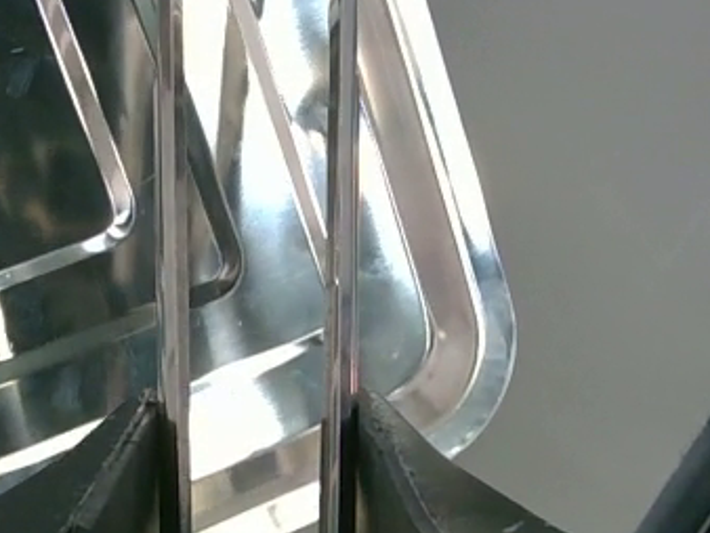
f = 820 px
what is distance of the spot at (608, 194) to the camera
Roughly 24.4 centimeters
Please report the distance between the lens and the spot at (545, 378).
Roughly 24.4 centimeters
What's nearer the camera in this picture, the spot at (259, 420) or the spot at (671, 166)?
The spot at (259, 420)
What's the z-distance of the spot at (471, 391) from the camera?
Roughly 22.7 centimeters
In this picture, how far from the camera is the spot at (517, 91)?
Roughly 23.1 centimeters
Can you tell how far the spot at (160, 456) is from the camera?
Roughly 12.6 centimeters
